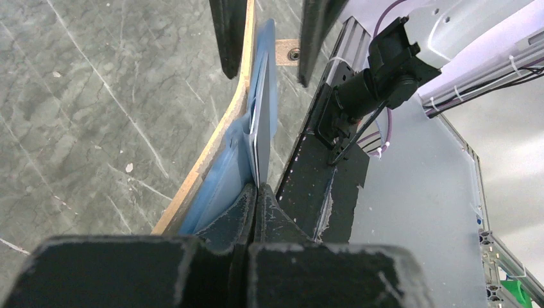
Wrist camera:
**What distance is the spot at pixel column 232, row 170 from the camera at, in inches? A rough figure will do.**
4 in.

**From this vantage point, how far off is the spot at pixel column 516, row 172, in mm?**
994 mm.

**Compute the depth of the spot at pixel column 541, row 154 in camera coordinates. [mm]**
913 mm.

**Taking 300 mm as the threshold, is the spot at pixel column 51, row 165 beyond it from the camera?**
No.

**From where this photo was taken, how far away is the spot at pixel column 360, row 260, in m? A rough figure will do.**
0.03 m.

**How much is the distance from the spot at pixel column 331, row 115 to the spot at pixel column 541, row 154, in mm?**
951 mm.

